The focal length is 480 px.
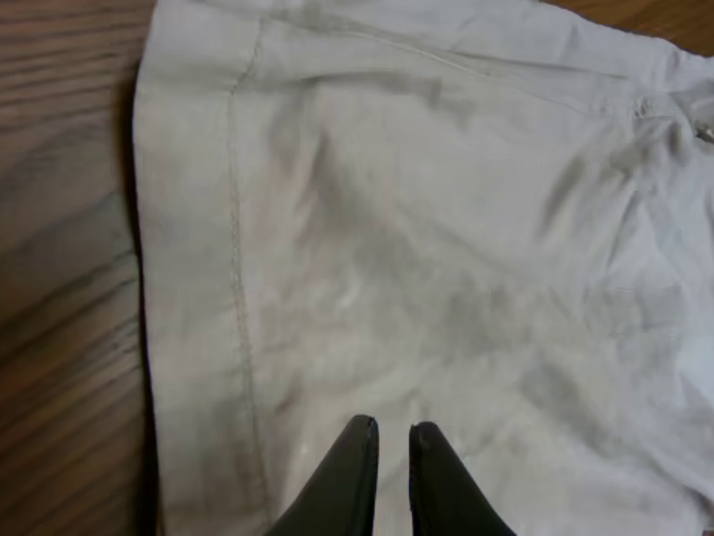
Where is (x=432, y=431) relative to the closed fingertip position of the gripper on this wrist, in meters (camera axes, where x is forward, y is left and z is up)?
(-0.010, -0.006, 0.005)

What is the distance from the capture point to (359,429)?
0.086 meters

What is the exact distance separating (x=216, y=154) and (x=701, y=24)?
35.5cm

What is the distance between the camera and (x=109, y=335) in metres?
0.142

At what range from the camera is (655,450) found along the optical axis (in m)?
0.237

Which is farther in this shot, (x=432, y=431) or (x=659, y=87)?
(x=659, y=87)

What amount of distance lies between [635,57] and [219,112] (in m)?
0.247

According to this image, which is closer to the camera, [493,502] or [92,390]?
[92,390]

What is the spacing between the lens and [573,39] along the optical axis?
24.6 centimetres

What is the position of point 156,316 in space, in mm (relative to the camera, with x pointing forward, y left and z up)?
(148, 59, -14)

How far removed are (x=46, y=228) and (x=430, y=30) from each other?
0.163m

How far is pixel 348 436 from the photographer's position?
0.083 m

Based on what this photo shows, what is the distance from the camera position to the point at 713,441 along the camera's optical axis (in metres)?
0.259

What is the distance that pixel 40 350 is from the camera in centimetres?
13.5

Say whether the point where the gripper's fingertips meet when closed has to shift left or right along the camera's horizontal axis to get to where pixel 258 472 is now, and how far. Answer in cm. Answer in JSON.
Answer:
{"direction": "left", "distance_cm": 3.9}

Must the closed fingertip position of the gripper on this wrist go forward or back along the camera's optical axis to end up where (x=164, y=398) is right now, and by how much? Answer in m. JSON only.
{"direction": "forward", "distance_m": 0.053}

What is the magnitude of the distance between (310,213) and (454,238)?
0.062 metres

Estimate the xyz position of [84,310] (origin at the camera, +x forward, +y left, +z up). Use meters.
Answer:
(0.140, 0.075, -0.012)

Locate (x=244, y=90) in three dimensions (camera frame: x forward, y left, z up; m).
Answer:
(0.167, 0.038, 0.060)

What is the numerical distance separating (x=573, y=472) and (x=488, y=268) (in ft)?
0.348

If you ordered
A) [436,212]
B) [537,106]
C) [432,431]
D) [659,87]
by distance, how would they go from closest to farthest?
[432,431], [436,212], [537,106], [659,87]

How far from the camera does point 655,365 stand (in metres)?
0.245

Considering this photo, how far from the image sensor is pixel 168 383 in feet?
0.486

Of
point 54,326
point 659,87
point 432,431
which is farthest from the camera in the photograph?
point 659,87

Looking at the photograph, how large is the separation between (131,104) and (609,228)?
0.221 m

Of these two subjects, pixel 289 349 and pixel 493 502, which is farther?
pixel 493 502

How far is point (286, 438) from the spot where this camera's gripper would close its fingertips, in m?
0.077
